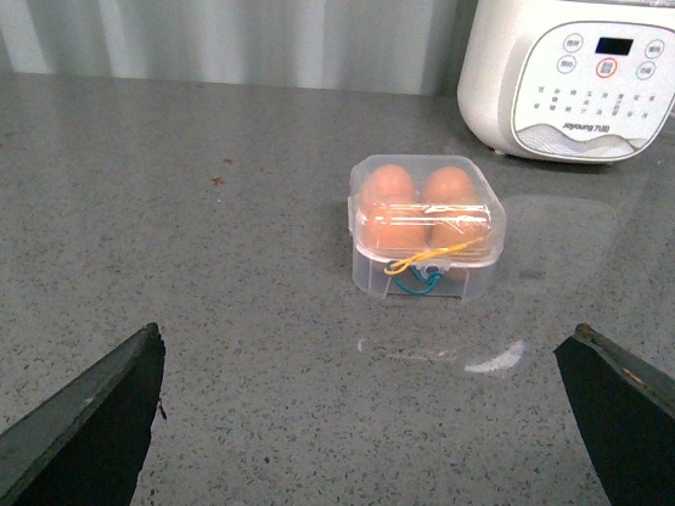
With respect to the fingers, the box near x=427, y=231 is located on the right.
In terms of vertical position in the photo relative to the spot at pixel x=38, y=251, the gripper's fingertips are further down.
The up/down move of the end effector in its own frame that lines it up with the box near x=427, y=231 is 8.1 cm down.
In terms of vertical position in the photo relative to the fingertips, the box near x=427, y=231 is further up.
